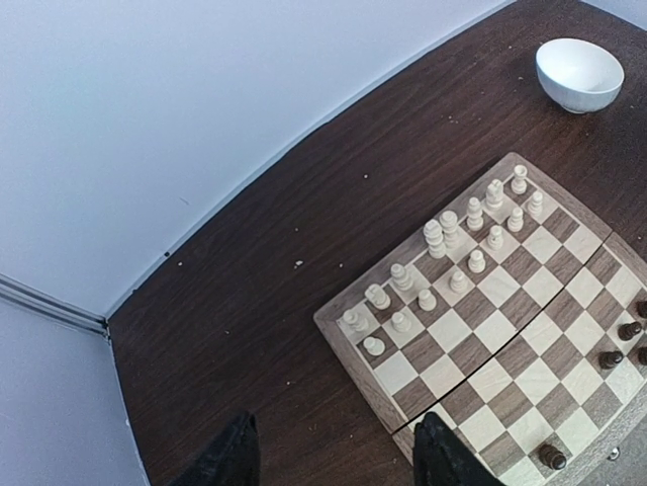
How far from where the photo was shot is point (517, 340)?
260 mm

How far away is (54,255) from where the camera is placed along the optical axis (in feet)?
1.378

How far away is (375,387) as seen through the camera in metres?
0.291

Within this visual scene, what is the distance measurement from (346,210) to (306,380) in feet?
0.677

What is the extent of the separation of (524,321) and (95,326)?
2.217 feet

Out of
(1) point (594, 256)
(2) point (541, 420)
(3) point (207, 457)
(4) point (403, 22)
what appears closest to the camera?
(3) point (207, 457)

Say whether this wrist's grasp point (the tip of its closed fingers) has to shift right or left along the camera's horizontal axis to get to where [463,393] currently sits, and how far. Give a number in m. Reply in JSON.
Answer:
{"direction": "right", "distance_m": 0.110}

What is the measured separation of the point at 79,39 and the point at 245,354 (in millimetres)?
430

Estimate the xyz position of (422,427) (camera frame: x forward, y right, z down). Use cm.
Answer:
(8.6, 2.5, 4.9)

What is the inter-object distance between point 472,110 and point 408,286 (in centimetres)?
27.1

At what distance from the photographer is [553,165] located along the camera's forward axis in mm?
334

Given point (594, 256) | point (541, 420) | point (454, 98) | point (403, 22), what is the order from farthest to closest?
point (403, 22), point (454, 98), point (594, 256), point (541, 420)

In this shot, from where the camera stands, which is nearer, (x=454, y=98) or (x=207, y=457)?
(x=207, y=457)

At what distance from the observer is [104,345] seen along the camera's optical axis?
0.532 metres

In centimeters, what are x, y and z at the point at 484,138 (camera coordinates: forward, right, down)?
(38.5, 19.2, -14.5)

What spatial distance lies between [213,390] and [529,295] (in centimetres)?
36.8

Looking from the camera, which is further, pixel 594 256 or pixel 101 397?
pixel 101 397

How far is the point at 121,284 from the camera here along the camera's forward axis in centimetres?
53.1

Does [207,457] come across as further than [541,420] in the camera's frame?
No

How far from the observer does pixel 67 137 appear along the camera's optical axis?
33.2 centimetres

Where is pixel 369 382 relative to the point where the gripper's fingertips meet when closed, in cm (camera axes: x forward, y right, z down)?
(20.3, 3.2, 6.5)

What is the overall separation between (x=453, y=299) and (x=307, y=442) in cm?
20.6

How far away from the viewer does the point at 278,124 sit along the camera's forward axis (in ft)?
1.636

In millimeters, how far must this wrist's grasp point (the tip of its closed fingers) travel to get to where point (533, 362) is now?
232

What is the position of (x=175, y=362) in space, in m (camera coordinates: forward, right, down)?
(0.423, -0.219, 0.153)

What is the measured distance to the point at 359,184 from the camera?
16.82 inches

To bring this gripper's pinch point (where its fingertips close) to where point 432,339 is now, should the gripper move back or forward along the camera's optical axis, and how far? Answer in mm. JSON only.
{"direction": "forward", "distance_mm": 198}
